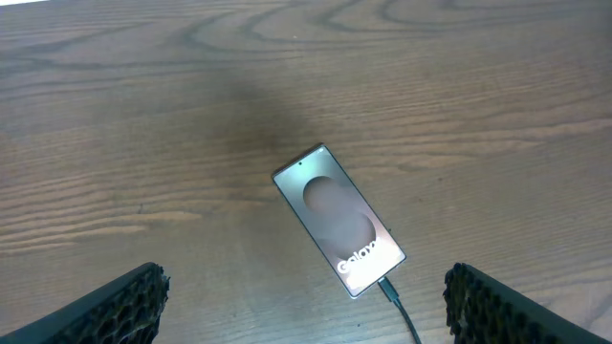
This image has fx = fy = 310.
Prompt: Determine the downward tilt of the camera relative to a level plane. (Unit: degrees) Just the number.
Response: 72

